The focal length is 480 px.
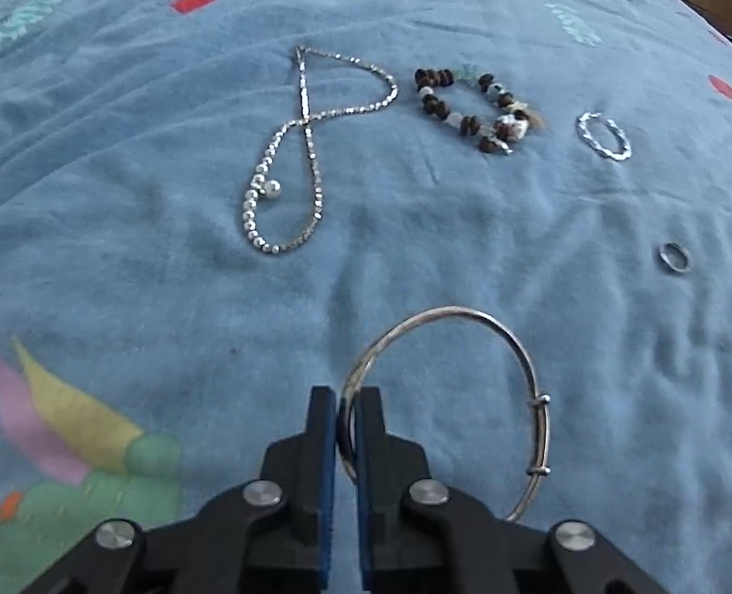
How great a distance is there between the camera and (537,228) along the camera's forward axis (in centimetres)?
21.2

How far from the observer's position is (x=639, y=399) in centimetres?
17.2

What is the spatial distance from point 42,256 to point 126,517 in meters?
0.117

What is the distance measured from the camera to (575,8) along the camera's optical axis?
41.3cm

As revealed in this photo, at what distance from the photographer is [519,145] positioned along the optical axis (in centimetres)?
24.1

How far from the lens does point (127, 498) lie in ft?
0.438

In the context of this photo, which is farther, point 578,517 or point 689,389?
point 689,389

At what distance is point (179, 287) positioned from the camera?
0.174m

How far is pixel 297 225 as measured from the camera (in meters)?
0.196

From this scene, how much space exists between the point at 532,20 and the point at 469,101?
191mm

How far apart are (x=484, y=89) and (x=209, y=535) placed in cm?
27.3

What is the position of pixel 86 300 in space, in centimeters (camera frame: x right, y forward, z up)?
(-11.0, 16.5, -0.3)

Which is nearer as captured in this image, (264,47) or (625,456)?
(625,456)

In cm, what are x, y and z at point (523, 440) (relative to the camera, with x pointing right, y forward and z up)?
(5.8, 16.2, -5.3)

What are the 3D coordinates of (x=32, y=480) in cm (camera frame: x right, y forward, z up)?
(-11.7, 13.0, -6.7)

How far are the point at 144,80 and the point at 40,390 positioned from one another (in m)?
0.187

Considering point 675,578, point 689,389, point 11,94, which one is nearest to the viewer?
point 675,578

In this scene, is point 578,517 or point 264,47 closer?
point 578,517

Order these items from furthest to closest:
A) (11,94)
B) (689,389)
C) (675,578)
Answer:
(11,94), (689,389), (675,578)

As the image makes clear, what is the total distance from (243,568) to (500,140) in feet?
0.769

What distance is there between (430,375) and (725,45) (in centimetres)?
78.9

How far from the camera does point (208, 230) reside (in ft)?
0.619

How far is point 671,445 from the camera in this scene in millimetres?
162
